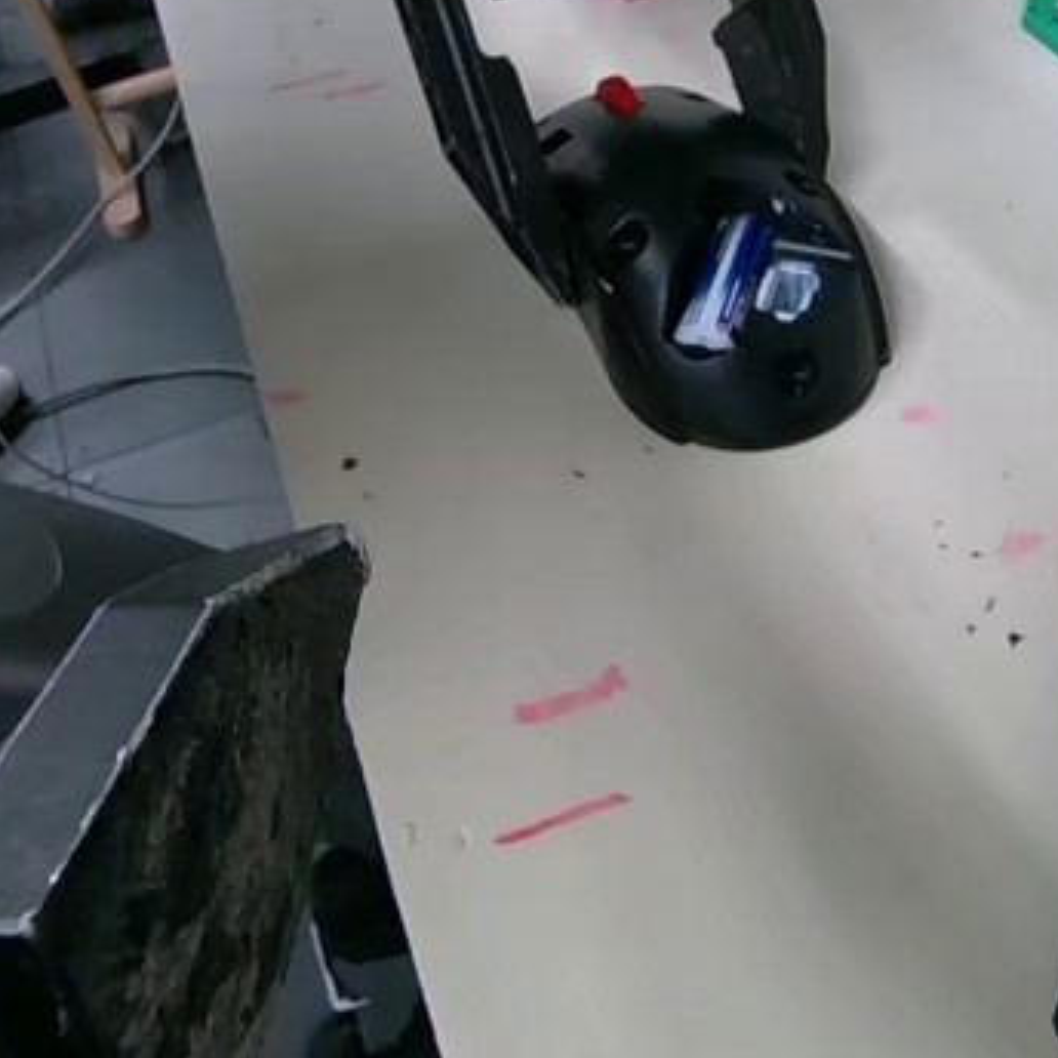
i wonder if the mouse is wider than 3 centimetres Yes.
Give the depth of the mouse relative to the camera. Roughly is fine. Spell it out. Twenty-four centimetres.
